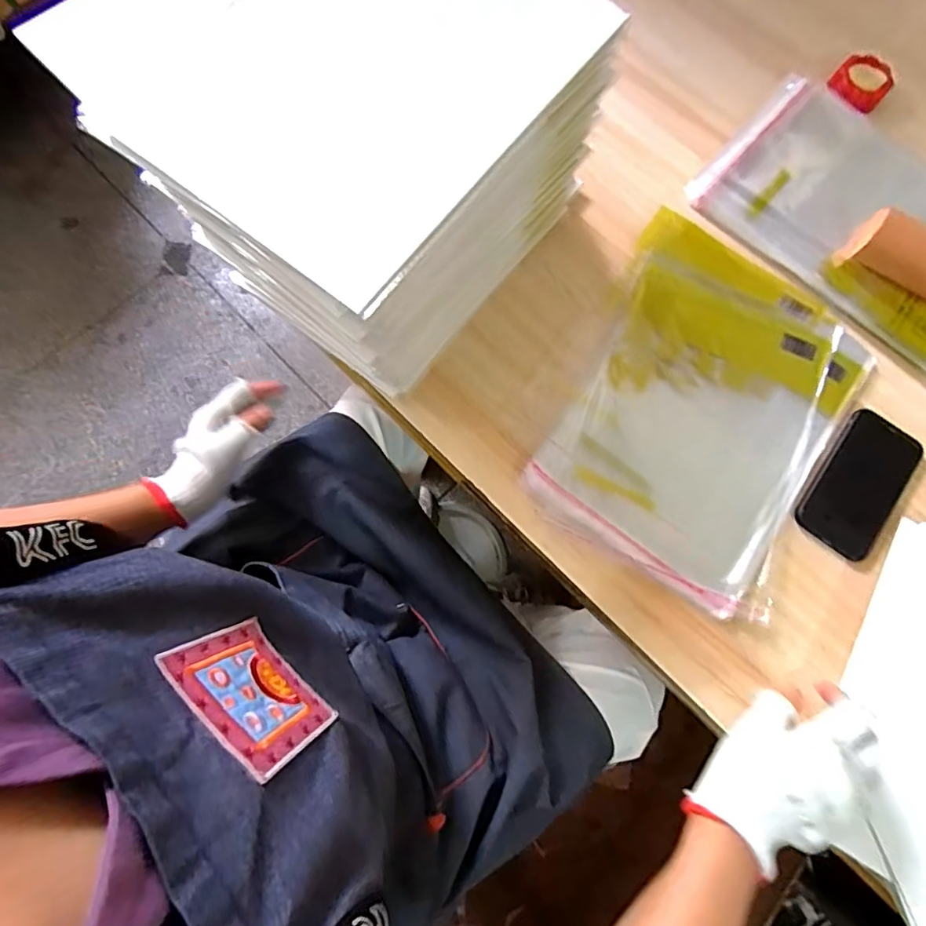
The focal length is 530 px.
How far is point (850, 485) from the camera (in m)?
0.519
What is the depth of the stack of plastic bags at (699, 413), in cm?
54.4
